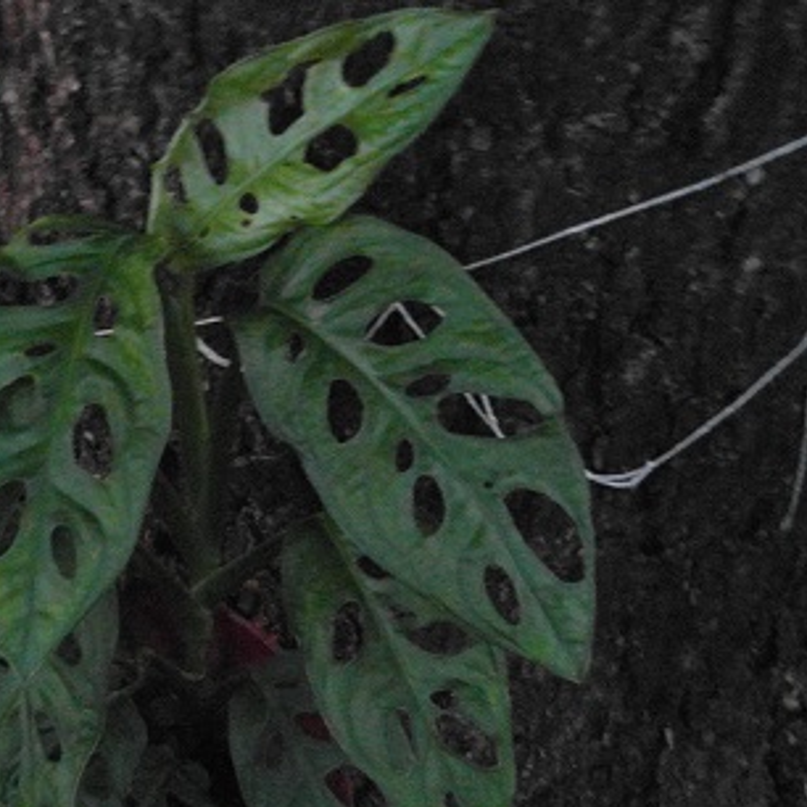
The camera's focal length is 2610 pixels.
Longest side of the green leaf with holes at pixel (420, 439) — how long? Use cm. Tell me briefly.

End to end, the green leaf with holes at pixel (420, 439) spans about 14.6 cm.

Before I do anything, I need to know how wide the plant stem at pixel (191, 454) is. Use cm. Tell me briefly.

In reality, the plant stem at pixel (191, 454) is 0.8 cm wide.

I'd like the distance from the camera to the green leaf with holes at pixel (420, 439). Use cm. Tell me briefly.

From the lens, the green leaf with holes at pixel (420, 439) is about 72.9 cm away.

